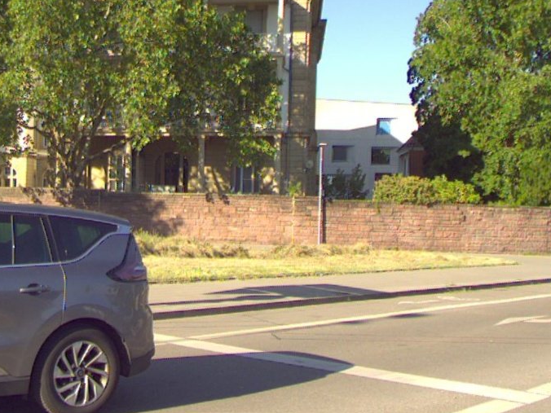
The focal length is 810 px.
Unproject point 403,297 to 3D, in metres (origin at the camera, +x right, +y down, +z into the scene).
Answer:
(2.51, 1.80, 17.55)

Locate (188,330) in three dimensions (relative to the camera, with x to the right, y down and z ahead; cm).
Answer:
(-119, 164, 1114)

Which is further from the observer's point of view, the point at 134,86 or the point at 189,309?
the point at 134,86

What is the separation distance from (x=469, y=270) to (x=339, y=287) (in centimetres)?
797

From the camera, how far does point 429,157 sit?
7669 cm

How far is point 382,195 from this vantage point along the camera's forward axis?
4004 cm

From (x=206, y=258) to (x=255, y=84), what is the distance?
21.8 m

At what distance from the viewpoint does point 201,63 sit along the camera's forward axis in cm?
3738

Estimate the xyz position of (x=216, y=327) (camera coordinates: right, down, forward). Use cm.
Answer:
(-86, 166, 1164)

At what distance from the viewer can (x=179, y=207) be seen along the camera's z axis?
38.5m

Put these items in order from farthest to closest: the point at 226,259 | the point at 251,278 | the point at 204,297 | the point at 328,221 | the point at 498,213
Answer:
the point at 498,213, the point at 328,221, the point at 226,259, the point at 251,278, the point at 204,297

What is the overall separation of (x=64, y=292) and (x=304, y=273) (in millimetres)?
15114

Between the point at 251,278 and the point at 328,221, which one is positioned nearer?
the point at 251,278

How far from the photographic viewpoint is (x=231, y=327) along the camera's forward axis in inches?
458

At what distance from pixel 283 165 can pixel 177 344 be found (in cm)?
4162

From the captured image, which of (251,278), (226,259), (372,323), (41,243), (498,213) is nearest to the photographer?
(41,243)

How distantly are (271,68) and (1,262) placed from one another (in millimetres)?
36573

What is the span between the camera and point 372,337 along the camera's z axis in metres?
11.3

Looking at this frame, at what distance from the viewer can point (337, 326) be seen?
40.8 ft

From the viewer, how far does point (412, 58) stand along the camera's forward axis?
67.7 metres

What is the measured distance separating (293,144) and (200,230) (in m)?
14.4

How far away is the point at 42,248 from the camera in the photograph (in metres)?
5.87

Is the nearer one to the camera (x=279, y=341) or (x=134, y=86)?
(x=279, y=341)
